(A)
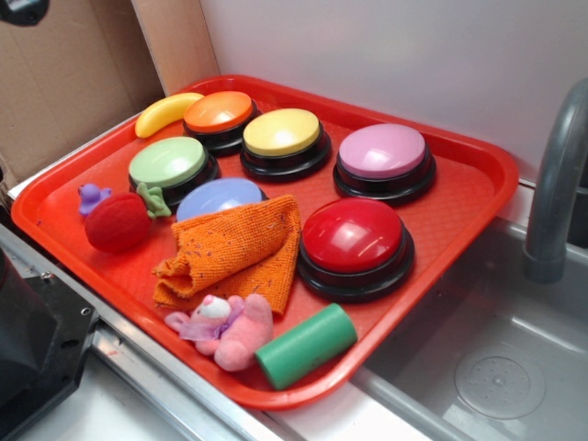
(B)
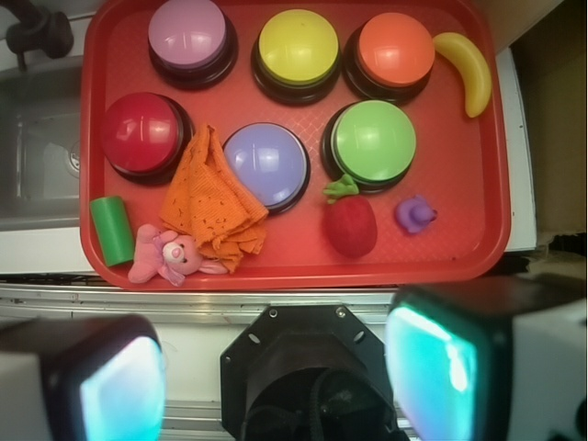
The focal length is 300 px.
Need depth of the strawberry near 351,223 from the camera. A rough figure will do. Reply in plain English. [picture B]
The depth is 251 mm.

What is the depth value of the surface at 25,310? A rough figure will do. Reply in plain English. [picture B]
The surface at 25,310 sits about 285 mm away.

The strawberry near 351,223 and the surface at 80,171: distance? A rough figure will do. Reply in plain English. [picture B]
They're about 253 mm apart.

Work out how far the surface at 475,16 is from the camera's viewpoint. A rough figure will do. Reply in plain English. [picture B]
Close to 286 mm.

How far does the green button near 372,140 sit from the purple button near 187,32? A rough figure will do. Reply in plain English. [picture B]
Close to 190 mm.

